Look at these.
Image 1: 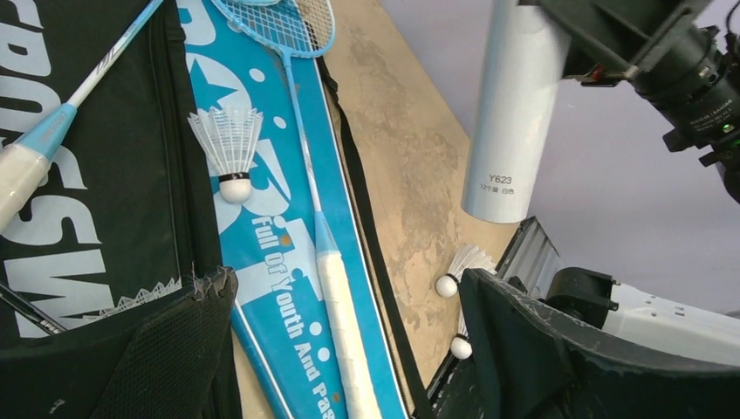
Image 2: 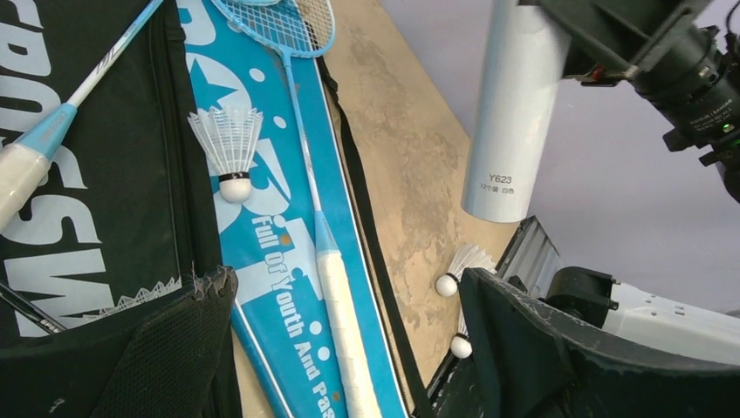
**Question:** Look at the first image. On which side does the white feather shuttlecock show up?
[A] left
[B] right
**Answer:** A

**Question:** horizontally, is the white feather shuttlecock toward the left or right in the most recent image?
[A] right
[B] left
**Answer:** B

